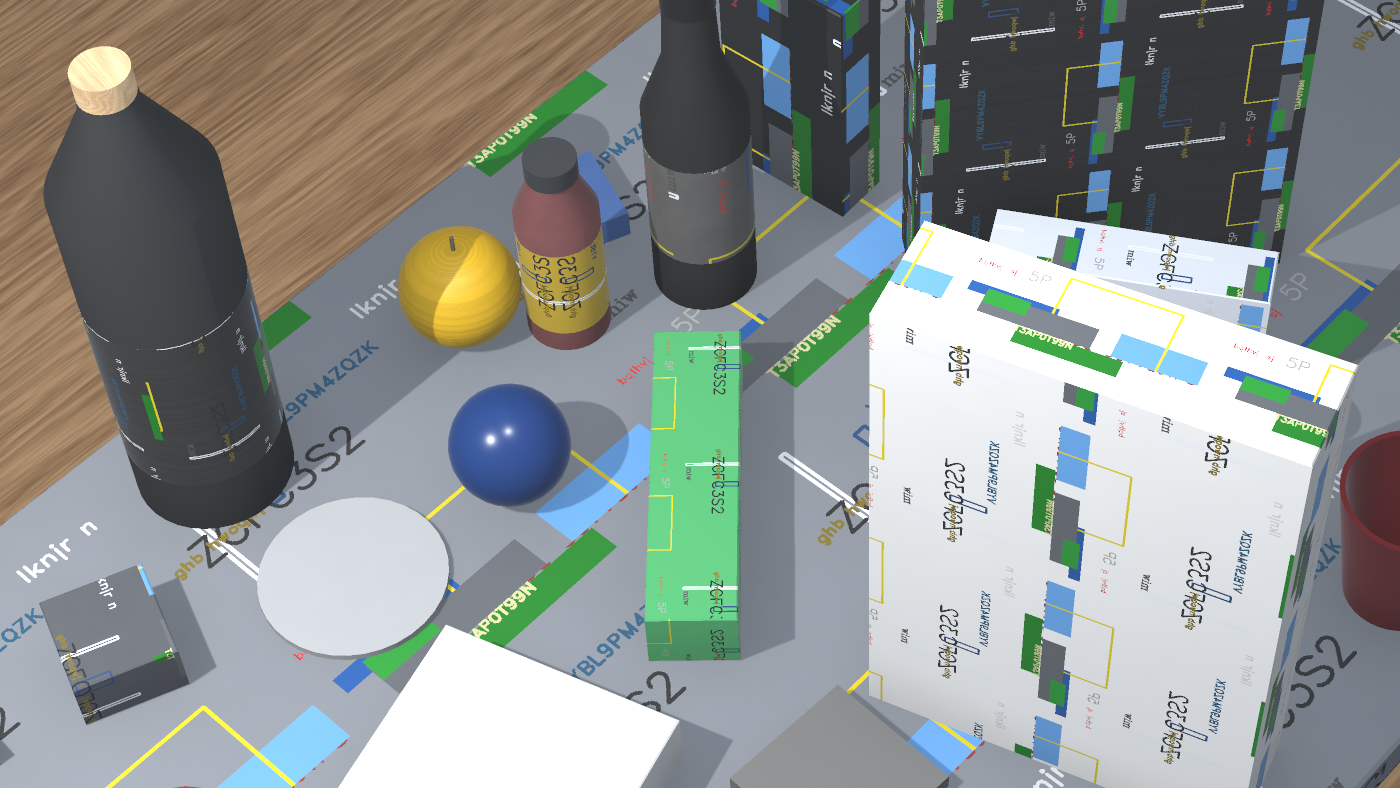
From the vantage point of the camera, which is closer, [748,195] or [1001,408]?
[1001,408]

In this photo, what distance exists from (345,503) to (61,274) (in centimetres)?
105.6

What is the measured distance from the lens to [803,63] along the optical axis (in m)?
1.63

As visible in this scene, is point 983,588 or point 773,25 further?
point 773,25

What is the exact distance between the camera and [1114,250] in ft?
5.14

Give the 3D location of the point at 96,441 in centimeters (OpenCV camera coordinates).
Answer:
(-50.8, 4.0, 244.5)

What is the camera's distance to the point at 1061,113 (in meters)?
1.55

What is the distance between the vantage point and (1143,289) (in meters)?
1.56

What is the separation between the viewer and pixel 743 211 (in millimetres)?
1619

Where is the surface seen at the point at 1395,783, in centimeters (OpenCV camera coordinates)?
(52.4, 29.3, 218.5)

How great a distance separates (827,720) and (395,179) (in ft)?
4.06

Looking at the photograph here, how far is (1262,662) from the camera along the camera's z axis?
4.320 feet

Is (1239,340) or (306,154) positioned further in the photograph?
(306,154)

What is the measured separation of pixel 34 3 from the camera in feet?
9.12

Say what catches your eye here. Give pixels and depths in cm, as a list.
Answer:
- box (1091,516): 129.4 cm

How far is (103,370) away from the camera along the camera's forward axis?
150.4cm

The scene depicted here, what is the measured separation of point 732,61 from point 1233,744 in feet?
1.72

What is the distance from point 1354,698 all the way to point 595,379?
45.4 cm
